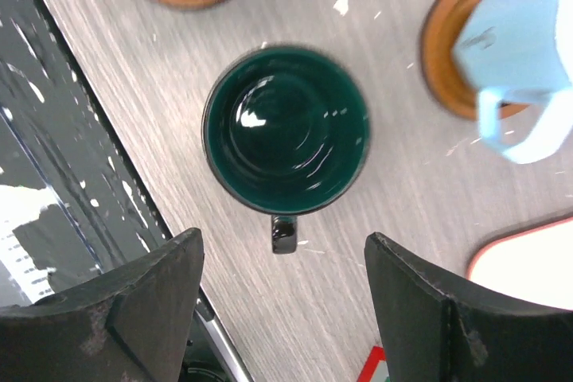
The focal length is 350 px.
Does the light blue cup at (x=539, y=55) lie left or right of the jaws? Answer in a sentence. The lateral correction needed for the light blue cup at (x=539, y=55) is to the right.
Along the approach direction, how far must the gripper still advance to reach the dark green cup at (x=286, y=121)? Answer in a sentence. In the pointing direction, the distance still to close between the jaws and the dark green cup at (x=286, y=121) is 0.120 meters.
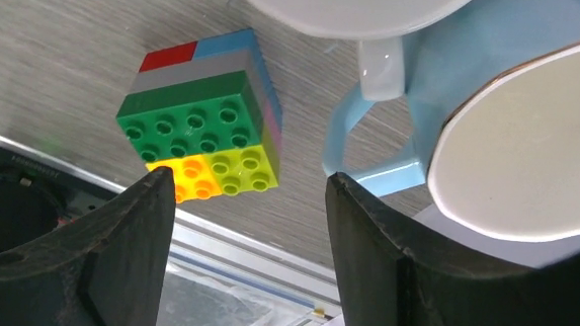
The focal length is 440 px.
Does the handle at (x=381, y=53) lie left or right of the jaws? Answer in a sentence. The lateral correction needed for the handle at (x=381, y=53) is to the right.
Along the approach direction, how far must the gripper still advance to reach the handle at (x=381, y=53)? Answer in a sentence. In the pointing direction, the distance still to close between the jaws and the handle at (x=381, y=53) is 0.030 meters.
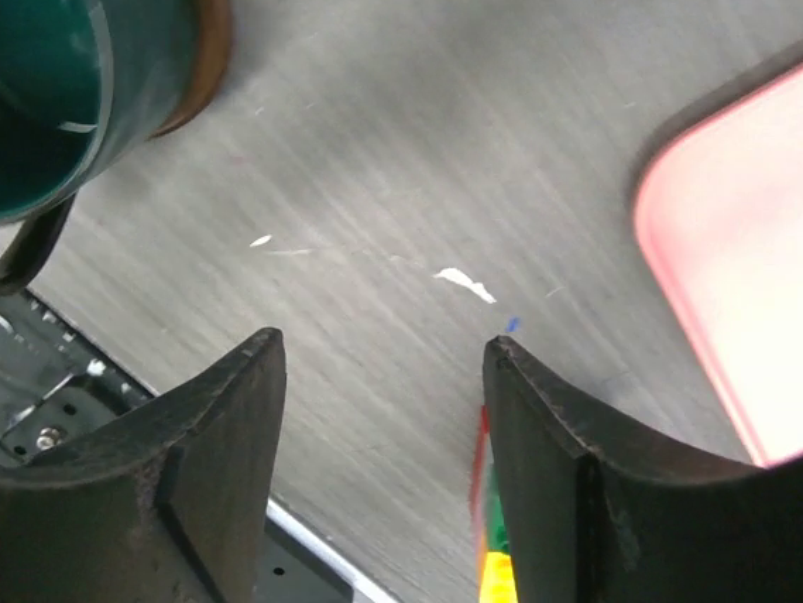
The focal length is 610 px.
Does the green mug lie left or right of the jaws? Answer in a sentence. The lateral correction needed for the green mug is to the left.
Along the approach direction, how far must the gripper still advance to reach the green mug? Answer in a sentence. In the pointing direction, the distance still to close between the jaws and the green mug is 0.111 meters.
